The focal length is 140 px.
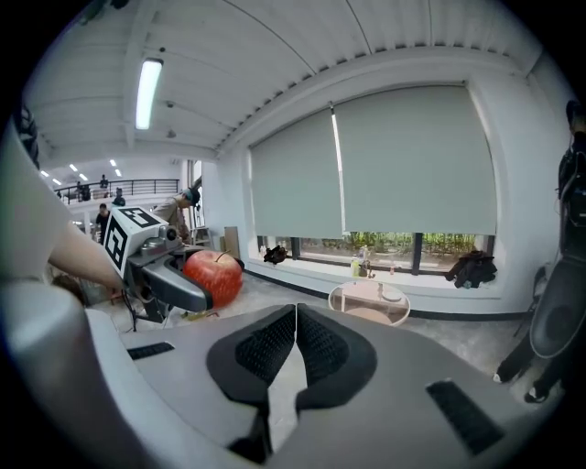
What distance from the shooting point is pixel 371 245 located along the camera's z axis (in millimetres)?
1800

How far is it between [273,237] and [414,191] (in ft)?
8.445

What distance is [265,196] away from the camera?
2.521 m

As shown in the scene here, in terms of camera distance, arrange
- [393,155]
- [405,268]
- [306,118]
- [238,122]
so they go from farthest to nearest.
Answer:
[238,122], [306,118], [405,268], [393,155]

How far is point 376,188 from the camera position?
4.744 ft

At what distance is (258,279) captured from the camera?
2637mm

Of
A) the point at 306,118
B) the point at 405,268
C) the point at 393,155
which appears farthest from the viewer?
the point at 306,118

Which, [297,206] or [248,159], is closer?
[297,206]

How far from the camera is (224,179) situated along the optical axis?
116.28 inches

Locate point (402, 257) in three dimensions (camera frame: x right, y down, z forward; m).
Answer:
(1.421, 0.295, 1.548)

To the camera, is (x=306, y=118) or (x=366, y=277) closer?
(x=366, y=277)

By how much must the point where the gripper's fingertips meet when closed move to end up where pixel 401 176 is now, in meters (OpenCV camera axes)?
(1.208, -0.719, 1.155)

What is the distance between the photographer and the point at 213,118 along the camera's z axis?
190.1cm

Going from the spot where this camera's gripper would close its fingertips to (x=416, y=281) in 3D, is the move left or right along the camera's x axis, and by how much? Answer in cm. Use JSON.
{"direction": "right", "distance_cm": 135.5}

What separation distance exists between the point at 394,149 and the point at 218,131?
10.448 ft

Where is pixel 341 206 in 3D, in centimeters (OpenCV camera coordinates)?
(60.6, -37.8, 173.7)

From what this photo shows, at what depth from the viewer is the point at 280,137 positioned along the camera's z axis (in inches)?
83.01

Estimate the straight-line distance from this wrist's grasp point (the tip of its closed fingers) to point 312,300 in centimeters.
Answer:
195.9

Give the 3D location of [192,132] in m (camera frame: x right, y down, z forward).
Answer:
(-2.127, -2.156, 2.099)

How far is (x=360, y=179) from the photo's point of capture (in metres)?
1.543

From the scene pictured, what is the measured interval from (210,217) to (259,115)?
3047 millimetres

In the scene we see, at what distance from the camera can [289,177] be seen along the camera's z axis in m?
2.129

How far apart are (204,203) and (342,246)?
419.1cm

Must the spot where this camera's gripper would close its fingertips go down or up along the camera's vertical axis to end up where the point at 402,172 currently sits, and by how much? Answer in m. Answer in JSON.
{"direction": "up", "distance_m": 0.759}

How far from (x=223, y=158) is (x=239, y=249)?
7.311 feet

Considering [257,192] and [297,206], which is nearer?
[297,206]

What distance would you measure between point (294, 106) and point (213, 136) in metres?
1.971
